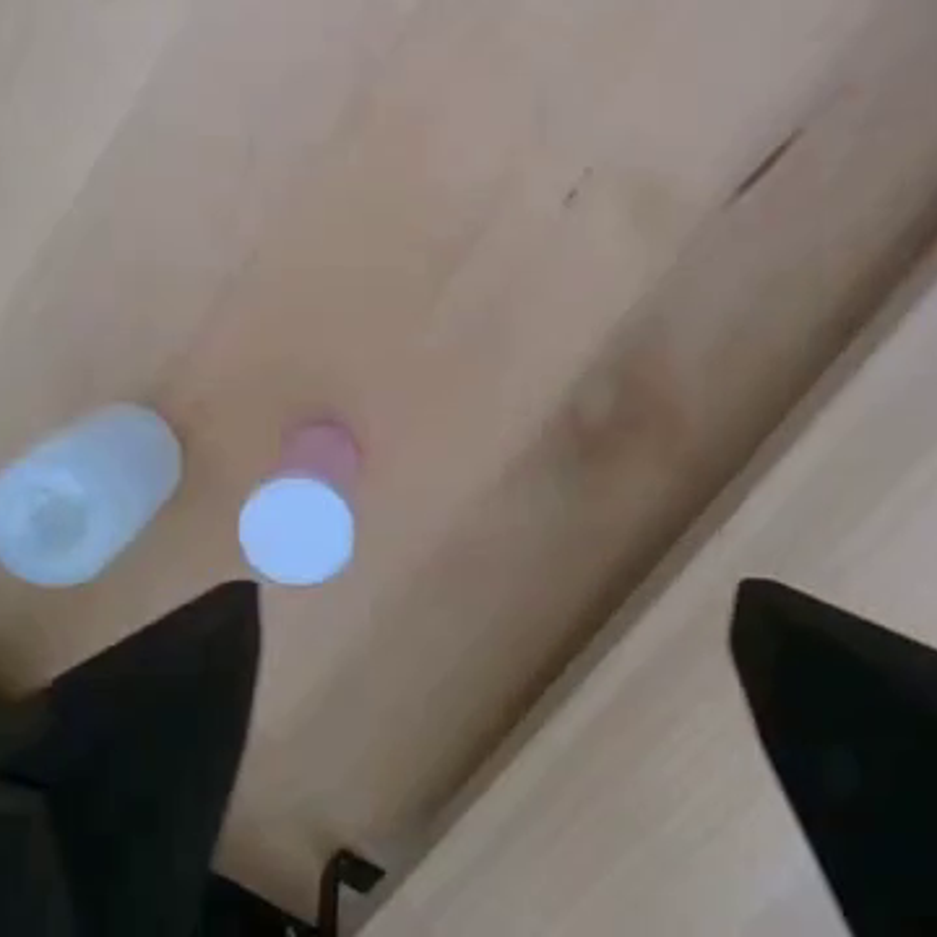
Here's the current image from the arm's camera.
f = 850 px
Measure the sideways offset of the white bottle at (x=74, y=498) from the jaws. Measure in millimetres.
Left: 89 mm

How far does the hand have to reach forward to get level with the white bottle at (x=74, y=498)? Measure in millimetres.
Approximately 84 mm

